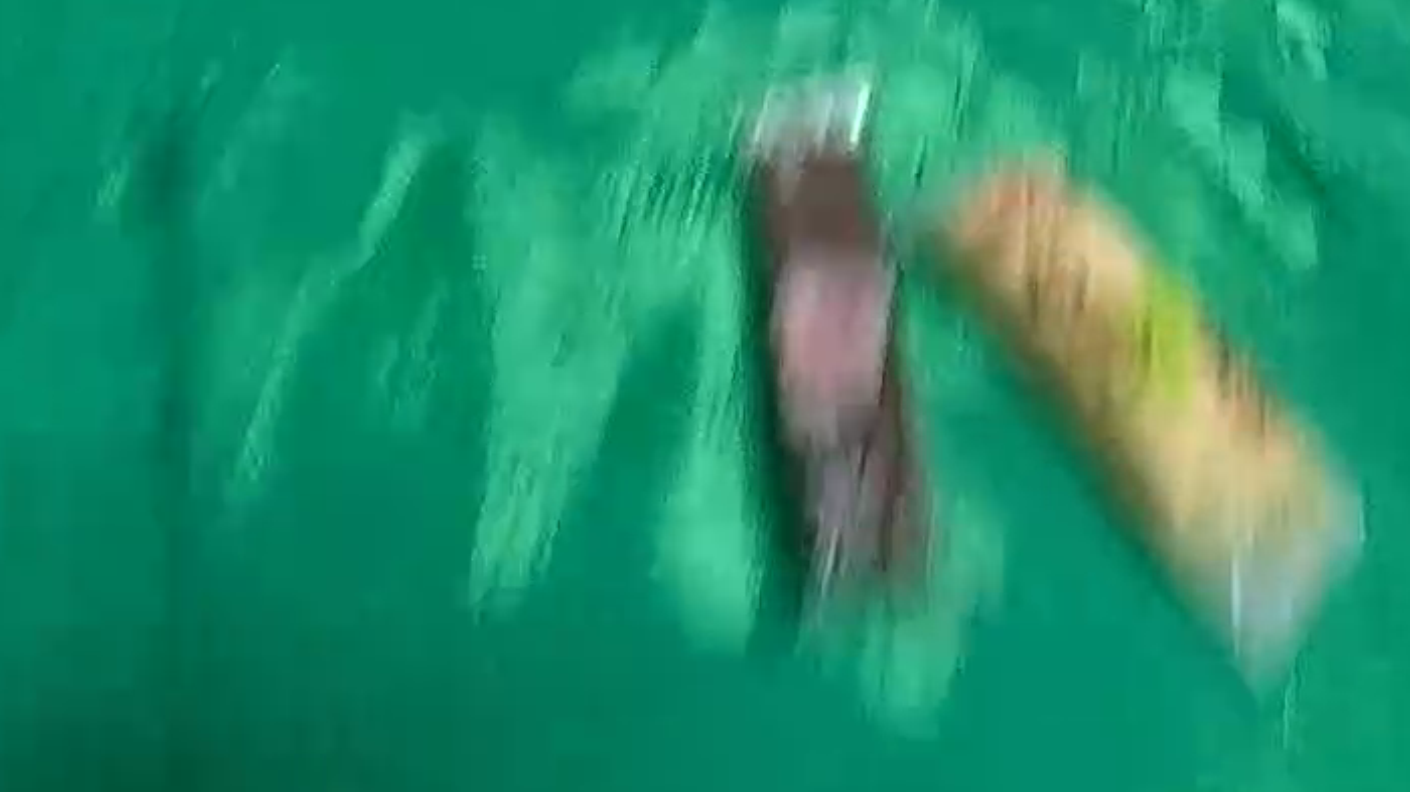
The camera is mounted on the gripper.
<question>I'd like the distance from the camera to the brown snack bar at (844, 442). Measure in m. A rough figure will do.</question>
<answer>0.19 m.</answer>
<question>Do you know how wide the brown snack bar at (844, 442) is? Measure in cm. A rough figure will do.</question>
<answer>My estimate is 2 cm.</answer>
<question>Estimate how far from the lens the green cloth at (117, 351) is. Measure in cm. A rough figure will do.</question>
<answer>About 21 cm.</answer>
